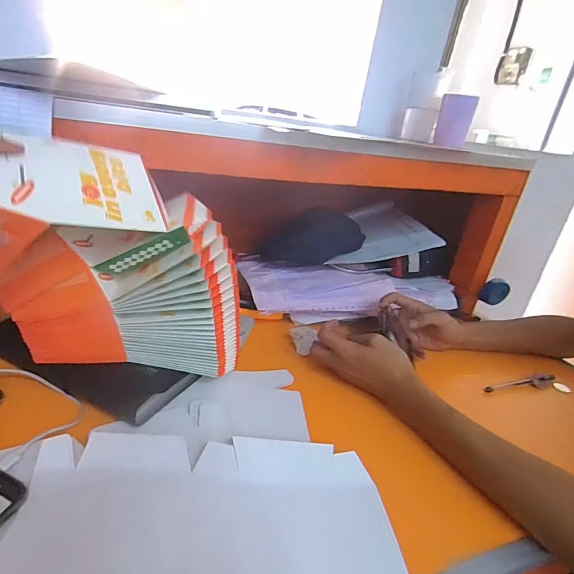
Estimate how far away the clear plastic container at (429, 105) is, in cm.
84.4
